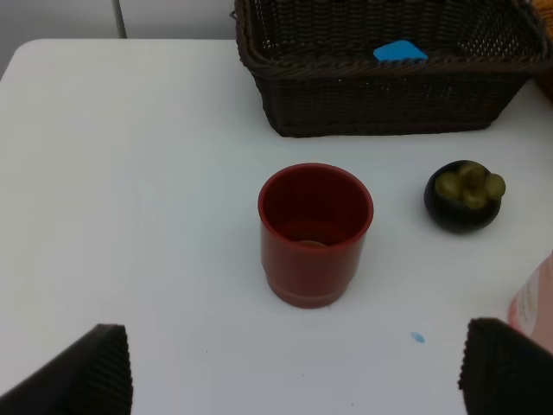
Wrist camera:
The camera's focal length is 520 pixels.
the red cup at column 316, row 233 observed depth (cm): 43.6
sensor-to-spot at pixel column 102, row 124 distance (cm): 53.8
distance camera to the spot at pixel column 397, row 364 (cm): 38.6
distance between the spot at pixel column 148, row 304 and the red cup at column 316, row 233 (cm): 14.6
